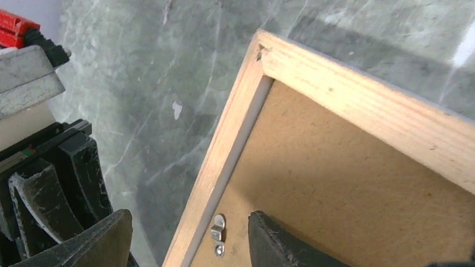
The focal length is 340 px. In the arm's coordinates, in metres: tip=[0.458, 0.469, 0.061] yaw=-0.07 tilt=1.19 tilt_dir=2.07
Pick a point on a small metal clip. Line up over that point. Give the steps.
Small metal clip: at (218, 221)
Where the gripper would land: (239, 213)
Gap right in the picture: about -0.015 m
Gap up in the picture: about -0.005 m
Picture right, in the arm's axes = (cos(yaw), sin(yaw)) = (cos(-0.07), sin(-0.07)) = (0.998, -0.070)
Picture up, in the arm's axes = (-sin(yaw), cos(yaw)) = (0.070, 0.998)
Move = gap right * picture right + gap up * picture up = -0.015 * (0.998, -0.070) + (-0.005) * (0.070, 0.998) = (-0.015, -0.004) m
New position = tip + move = (0.458, 0.469) + (-0.015, -0.004) = (0.443, 0.465) m
Distance to move = sqrt((-0.015)^2 + (-0.004)^2) = 0.016 m
Lined up to begin with (within 0.02 m)? 0.016 < 0.02, so yes
